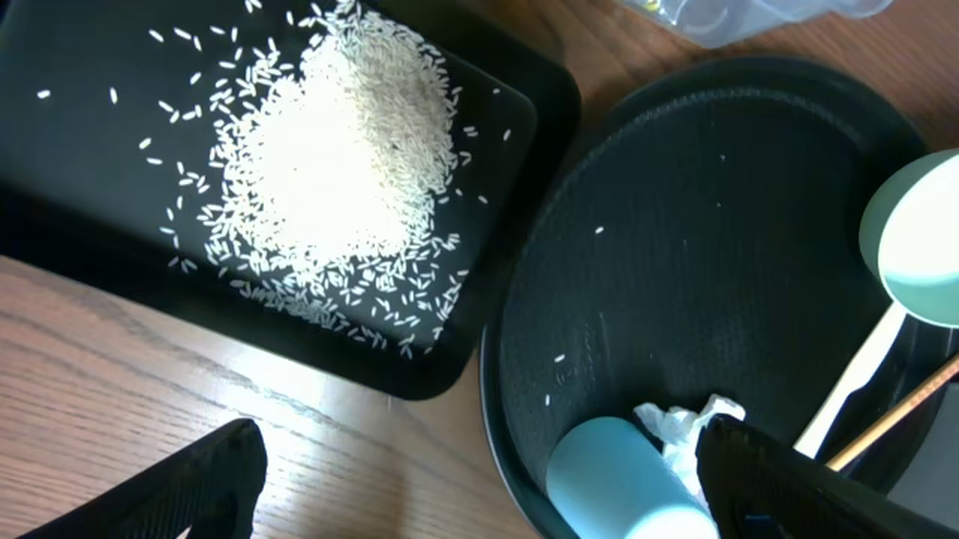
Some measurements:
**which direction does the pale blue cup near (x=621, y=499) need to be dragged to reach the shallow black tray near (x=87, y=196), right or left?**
left

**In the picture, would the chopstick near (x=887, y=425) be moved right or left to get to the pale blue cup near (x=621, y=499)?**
left

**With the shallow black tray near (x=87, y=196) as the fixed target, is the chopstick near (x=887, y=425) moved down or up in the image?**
up

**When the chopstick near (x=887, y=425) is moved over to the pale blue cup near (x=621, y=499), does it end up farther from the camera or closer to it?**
closer

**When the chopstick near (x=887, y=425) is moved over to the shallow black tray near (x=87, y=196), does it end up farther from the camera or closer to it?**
closer

